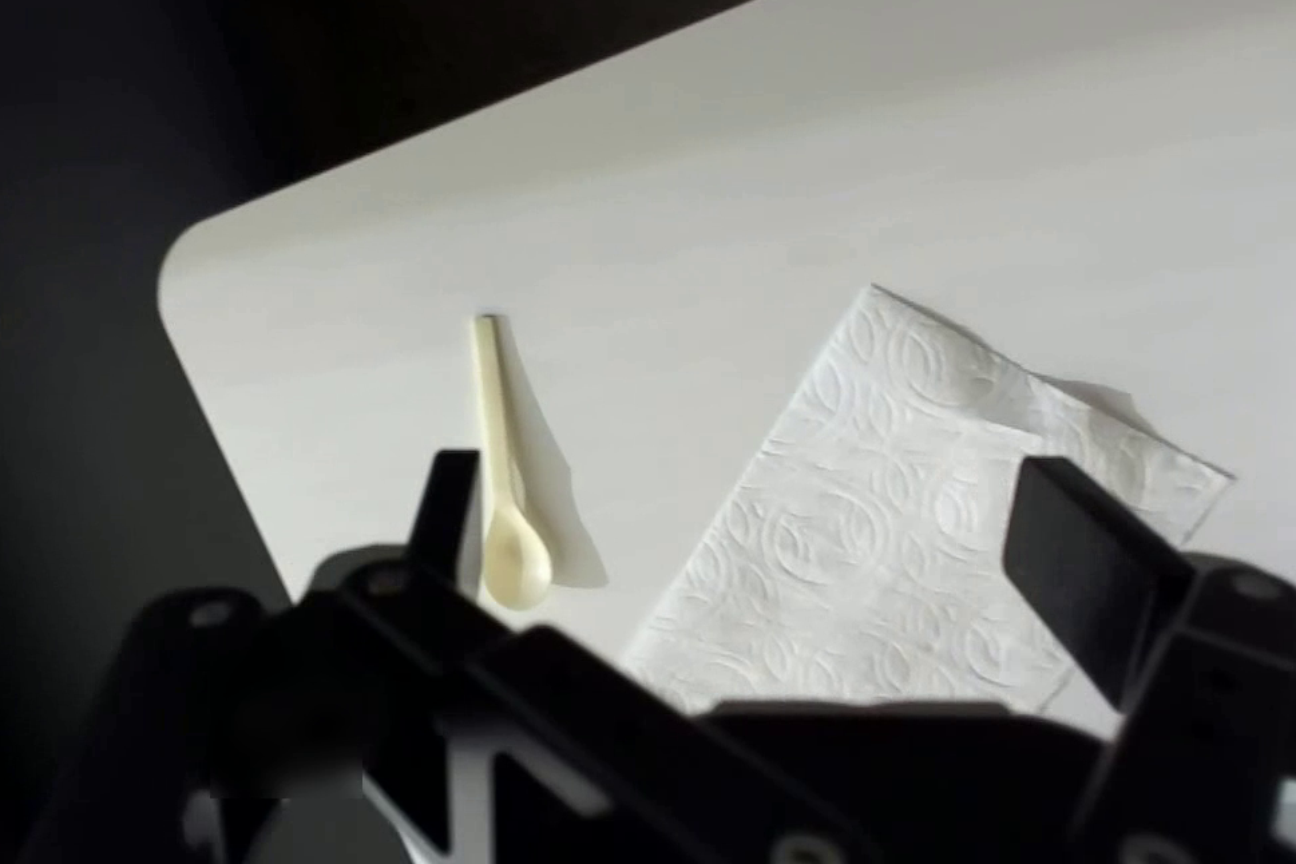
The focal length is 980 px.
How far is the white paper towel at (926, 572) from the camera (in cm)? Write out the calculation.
Actual size ≈ 17.6 cm
Opposite edges: (752, 460), (1069, 665)
Apparent size = sqrt((1069 - 752)^2 + (665 - 460)^2) = 378 px
Depth = focal length * actual size / apparent size = 980 * 17.6 / 378 = 45.6 cm
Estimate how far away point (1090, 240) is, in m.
0.40
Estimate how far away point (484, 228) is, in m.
0.44
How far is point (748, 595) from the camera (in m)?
0.47
